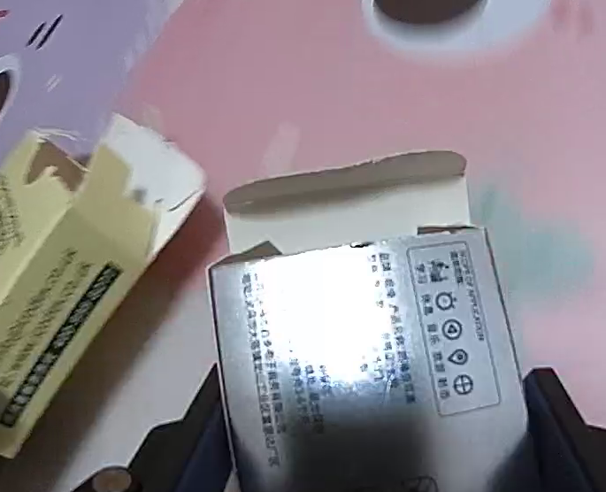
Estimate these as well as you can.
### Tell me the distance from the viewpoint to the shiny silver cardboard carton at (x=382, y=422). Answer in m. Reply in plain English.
From the lens, the shiny silver cardboard carton at (x=382, y=422) is about 0.102 metres away.

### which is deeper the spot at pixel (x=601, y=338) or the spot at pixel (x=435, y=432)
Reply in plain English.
Of the spot at pixel (x=601, y=338) and the spot at pixel (x=435, y=432), the more distant from the viewpoint is the spot at pixel (x=601, y=338).

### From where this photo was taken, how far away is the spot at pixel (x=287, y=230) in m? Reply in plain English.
From the lens, the spot at pixel (x=287, y=230) is about 0.136 metres away.

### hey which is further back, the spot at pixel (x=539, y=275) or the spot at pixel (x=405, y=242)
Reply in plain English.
Of the spot at pixel (x=539, y=275) and the spot at pixel (x=405, y=242), the more distant from the viewpoint is the spot at pixel (x=539, y=275).

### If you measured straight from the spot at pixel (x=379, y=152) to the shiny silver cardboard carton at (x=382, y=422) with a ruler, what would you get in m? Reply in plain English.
As the crow flies, the spot at pixel (x=379, y=152) to the shiny silver cardboard carton at (x=382, y=422) is 0.092 metres.

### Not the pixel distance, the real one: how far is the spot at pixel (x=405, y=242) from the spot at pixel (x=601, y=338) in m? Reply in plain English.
The spot at pixel (x=601, y=338) lies at a distance from the spot at pixel (x=405, y=242) of about 0.062 metres.

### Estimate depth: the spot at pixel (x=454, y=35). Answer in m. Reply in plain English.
The spot at pixel (x=454, y=35) has a depth from the camera of 0.170 metres.

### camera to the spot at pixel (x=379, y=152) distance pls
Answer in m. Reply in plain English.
The scene depth at the spot at pixel (x=379, y=152) is 0.167 metres.

